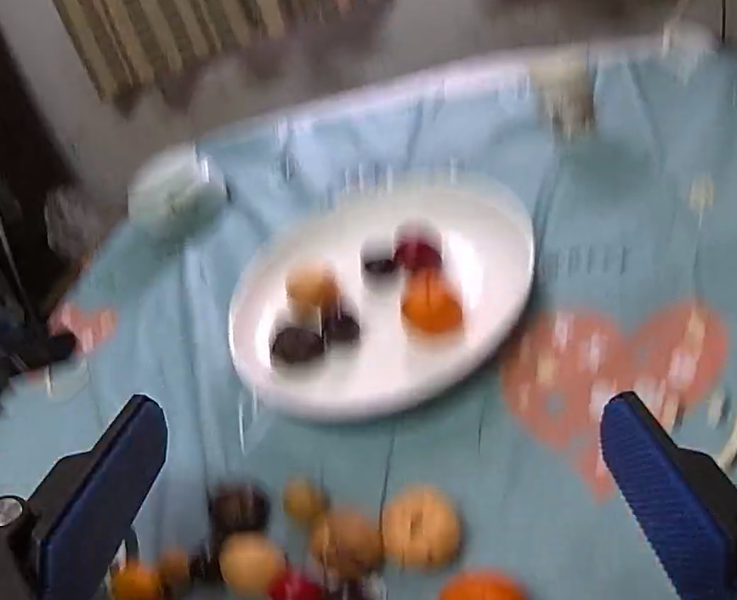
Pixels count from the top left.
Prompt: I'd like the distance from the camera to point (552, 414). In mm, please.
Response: 302 mm

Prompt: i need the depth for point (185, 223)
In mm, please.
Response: 620 mm

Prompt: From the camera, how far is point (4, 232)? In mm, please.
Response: 1566 mm

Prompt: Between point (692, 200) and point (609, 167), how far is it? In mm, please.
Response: 98 mm

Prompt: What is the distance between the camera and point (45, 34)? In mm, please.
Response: 1252 mm

